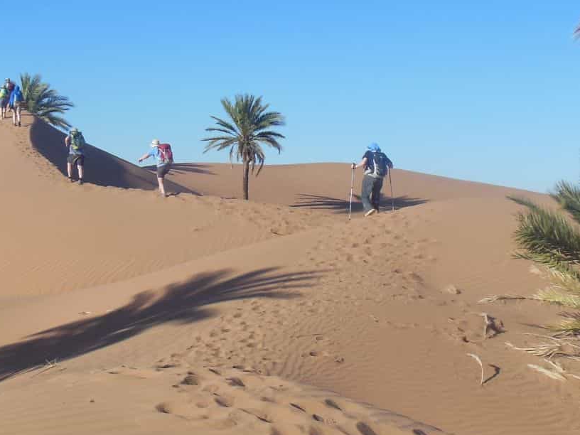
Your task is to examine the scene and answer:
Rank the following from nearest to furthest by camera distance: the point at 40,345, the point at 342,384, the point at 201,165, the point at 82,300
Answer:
the point at 342,384 → the point at 40,345 → the point at 82,300 → the point at 201,165

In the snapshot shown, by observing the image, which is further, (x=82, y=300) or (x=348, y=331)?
(x=82, y=300)

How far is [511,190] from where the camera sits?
55.4m

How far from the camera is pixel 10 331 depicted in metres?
12.6

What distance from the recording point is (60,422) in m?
5.23

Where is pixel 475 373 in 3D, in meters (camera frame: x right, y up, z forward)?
(1.90, -1.63, 8.82)

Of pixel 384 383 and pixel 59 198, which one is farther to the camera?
pixel 59 198

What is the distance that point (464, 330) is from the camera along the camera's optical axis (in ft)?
32.9

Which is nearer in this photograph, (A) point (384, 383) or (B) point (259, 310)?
(A) point (384, 383)

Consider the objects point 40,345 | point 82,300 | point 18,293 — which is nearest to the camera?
point 40,345

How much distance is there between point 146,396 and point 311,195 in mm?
43158

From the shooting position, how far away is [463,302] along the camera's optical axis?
1131 centimetres

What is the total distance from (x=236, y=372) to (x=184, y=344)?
1957 millimetres

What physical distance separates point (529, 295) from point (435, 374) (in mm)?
3711

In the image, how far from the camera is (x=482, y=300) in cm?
1142

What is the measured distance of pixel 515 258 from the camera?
11.1 m

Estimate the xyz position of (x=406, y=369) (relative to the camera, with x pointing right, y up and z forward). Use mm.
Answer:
(1172, -1565, 8600)

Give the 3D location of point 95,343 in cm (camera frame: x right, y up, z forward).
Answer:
(-259, -168, 1046)

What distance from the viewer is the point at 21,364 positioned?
33.6 feet

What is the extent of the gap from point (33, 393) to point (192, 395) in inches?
56.4

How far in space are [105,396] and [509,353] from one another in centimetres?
511

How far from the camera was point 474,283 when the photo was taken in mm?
12334

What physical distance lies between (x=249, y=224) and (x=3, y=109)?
51.9 feet
